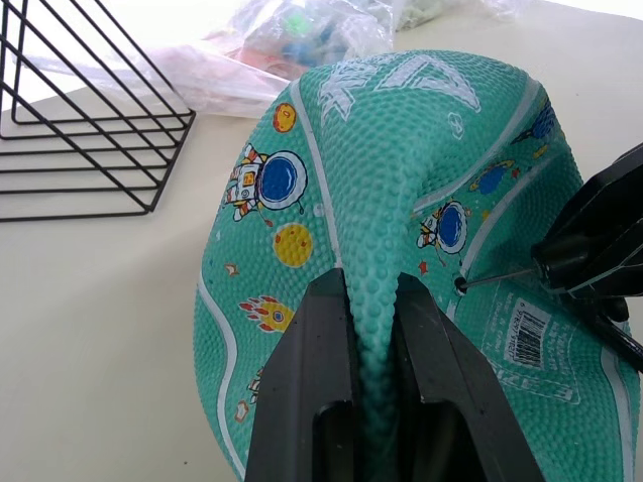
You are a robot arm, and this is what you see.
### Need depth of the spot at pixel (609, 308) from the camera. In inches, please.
5.7 inches

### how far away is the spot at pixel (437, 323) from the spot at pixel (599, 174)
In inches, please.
3.9 inches

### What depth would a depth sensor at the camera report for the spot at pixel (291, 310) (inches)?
4.7 inches

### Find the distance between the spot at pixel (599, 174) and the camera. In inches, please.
5.1 inches

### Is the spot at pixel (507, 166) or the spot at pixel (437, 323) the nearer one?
The spot at pixel (437, 323)

